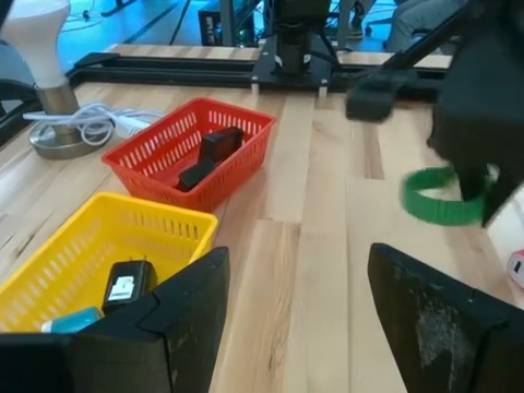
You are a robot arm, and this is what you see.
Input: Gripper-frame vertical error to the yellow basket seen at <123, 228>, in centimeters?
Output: 7.3cm down
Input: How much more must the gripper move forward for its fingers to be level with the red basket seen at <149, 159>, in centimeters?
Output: Roughly 27.7cm
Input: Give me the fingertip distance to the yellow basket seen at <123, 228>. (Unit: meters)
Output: Roughly 0.242m
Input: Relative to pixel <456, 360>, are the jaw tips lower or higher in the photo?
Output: Higher
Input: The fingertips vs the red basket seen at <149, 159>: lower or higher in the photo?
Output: Lower
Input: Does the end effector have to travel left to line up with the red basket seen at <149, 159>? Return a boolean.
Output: True
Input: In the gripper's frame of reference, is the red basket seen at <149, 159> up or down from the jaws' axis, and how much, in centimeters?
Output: 3.4cm down
